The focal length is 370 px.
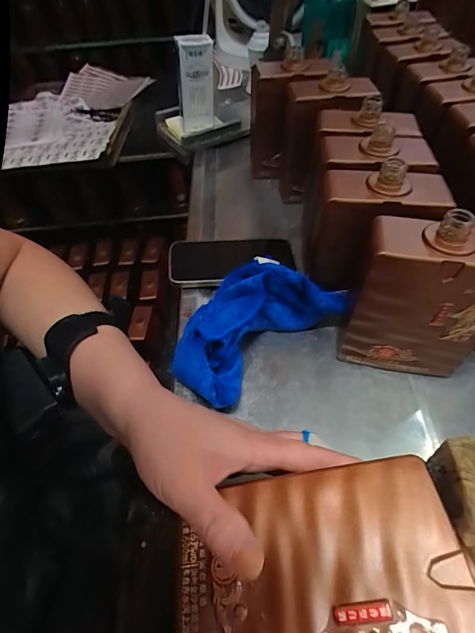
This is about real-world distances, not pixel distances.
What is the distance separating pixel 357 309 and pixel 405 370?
10.5 cm

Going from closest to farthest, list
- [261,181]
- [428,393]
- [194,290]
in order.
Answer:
[428,393]
[194,290]
[261,181]

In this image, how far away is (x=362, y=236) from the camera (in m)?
0.327

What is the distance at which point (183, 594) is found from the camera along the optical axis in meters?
0.199

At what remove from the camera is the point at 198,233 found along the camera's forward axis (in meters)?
0.531

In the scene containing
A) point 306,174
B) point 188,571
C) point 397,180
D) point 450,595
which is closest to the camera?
point 450,595

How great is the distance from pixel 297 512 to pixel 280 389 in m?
0.170

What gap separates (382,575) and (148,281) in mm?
894

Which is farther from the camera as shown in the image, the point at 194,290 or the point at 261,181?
the point at 261,181

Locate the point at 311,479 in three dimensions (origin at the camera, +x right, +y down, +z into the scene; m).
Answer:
(0.043, 0.095, 0.218)

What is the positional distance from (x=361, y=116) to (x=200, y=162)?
0.288m

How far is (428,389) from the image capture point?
1.219 feet

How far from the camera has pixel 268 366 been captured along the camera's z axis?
1.281 ft

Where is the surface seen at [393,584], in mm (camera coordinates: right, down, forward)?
(75, 129, 180)

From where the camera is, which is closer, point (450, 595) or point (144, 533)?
point (450, 595)

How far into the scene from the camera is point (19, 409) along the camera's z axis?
26.2cm

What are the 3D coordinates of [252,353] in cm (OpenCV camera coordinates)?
(1.6, 3.9, 40.0)

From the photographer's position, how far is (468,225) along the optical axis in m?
0.269

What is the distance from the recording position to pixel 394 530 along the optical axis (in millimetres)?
192

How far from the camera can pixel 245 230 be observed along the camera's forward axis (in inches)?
21.03

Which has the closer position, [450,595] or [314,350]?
[450,595]

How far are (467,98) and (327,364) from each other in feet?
1.167

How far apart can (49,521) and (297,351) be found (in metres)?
0.272
